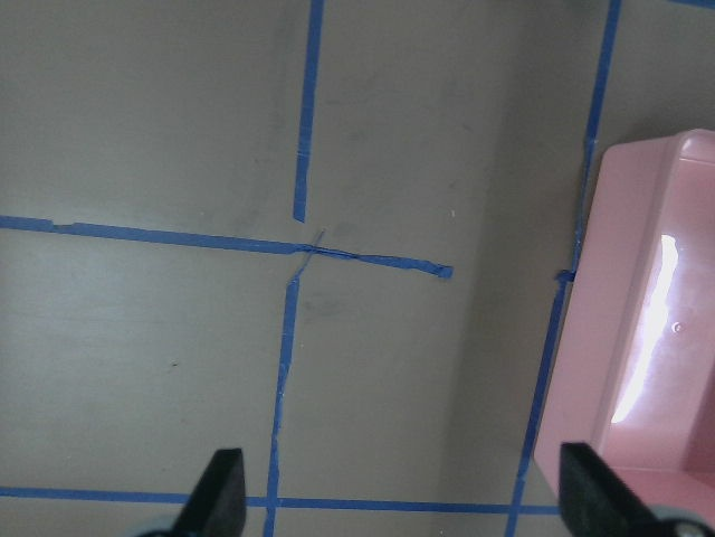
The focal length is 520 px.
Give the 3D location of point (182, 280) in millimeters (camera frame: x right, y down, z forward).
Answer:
(-144, 8, 424)

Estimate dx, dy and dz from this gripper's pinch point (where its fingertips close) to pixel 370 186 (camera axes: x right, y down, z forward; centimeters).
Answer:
(-0.3, -12.6, 26.3)

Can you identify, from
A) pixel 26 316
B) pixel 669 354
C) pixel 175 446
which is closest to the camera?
pixel 26 316

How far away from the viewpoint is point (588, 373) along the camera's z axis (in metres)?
0.42

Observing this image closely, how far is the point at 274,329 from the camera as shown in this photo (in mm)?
441

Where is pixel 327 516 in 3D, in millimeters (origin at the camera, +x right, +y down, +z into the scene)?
(-29, 231, 488)

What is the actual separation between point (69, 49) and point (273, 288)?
232mm

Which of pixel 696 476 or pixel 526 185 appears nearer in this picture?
pixel 526 185

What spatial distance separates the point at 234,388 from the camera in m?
0.45

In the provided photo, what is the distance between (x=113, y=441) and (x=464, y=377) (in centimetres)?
31.3

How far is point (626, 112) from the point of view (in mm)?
433

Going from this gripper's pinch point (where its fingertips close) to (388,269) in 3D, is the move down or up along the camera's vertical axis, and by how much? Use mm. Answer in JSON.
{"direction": "up", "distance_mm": 59}

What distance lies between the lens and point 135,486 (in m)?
0.46

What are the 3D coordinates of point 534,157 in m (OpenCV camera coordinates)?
(0.146, -0.094, 0.433)

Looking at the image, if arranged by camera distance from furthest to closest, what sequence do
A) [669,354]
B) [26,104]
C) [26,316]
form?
[669,354], [26,316], [26,104]

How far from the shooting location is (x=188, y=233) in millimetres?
416

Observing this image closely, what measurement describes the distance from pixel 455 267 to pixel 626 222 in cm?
13.6

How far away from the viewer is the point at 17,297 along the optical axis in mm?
412

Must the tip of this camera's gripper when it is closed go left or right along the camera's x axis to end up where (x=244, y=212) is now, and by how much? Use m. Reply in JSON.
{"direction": "left", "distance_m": 0.104}

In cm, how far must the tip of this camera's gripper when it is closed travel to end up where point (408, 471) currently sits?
35.3

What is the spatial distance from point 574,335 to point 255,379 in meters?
0.28

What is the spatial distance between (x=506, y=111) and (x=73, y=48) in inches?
13.13

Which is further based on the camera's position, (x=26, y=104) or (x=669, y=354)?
(x=669, y=354)

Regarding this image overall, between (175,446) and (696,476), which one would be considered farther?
(696,476)

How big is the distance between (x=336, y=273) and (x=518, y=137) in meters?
0.19

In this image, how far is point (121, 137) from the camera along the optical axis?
39.4 cm

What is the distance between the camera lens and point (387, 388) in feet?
1.52
